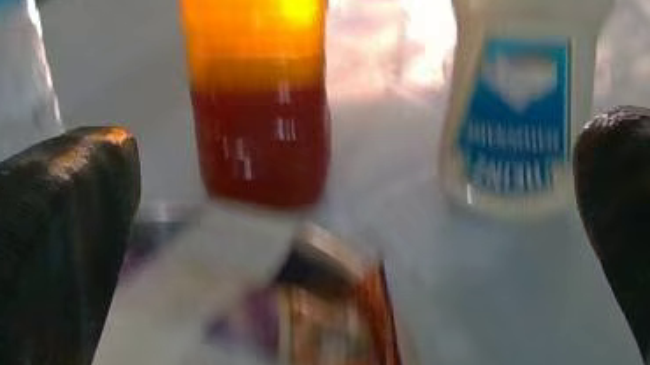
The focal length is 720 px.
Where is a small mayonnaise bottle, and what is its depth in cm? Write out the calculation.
Position in the image: (533, 6)
Opposite edges: (460, 27), (596, 39)
Apparent span = √((596 − 460)² + (39 − 27)²) = 137 px
Actual span ≈ 5.0 cm
Depth = focal length × actual span ÷ apparent span = 720 × 5.0 ÷ 137 = 26.3 cm
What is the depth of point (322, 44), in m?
0.287
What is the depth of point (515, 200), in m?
0.288
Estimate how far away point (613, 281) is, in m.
0.090
